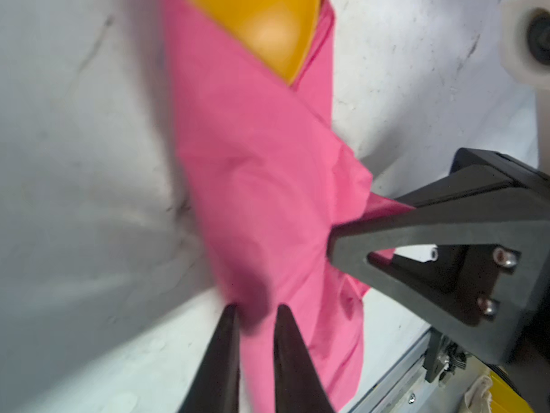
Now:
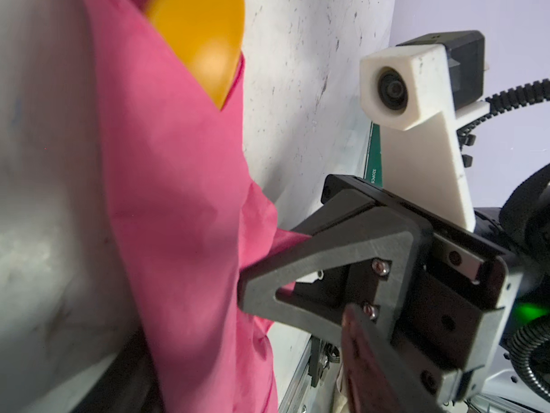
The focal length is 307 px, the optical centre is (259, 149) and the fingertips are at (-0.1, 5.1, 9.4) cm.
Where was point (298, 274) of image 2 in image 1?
[393, 243]
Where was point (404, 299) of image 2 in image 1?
[540, 302]
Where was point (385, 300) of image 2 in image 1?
[509, 297]
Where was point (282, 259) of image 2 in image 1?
[375, 225]
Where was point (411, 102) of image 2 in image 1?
out of view
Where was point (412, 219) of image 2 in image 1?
out of view
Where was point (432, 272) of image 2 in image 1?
out of view
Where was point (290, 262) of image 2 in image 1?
[384, 229]
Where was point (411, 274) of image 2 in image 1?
out of view
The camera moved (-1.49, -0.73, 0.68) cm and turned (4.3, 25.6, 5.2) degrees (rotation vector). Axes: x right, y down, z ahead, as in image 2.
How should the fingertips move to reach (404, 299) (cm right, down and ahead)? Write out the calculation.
Same point in image 1: (540, 302)
Lens distortion: small
Corrected for the turn = (540, 302) rotated by (-4.3, -25.6, -5.2) degrees = (367, 275)
Disparity in x = 367 - 404 = -37 px
Pixels from centre = 367 - 259 = 108 px
Depth = (focal length · move right - pixels from centre · move ahead) / disparity = (307 · (-1.49) - 108 · 0.68) / (-37) = (-457.43 - 73.44) / (-37) = -530.87 / (-37) = 14.3 cm
Right of the camera ≈ 6.8 cm
Down from the camera ≈ 6.6 cm
From the fingertips = (right, down, depth) - fingertips = (6.8, 6.6, 14.3) - (-0.1, 5.1, 9.4) = (6.9, 1.5, 4.9) cm
Would the fingertips close on that exact spot? no
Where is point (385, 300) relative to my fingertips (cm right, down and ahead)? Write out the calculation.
Same point in image 1: (509, 297)
Lens distortion: small
Corrected for the turn = (509, 297) rotated by (-4.3, -25.6, -5.2) degrees = (347, 277)
Disparity in x = 347 - 385 = -38 px
Pixels from centre = 347 - 259 = 88 px
Depth = (focal length · move right - pixels from centre · move ahead) / disparity = (307 · (-1.49) - 88 · 0.68) / (-38) = (-457.43 - 59.84) / (-38) = -517.27 / (-38) = 13.6 cm
Right of the camera ≈ 5.6 cm
Down from the camera ≈ 6.3 cm
From the fingertips = (right, down, depth) - fingertips = (5.6, 6.3, 13.6) - (-0.1, 5.1, 9.4) = (5.7, 1.2, 4.2) cm
Would the fingertips close on that exact spot? no
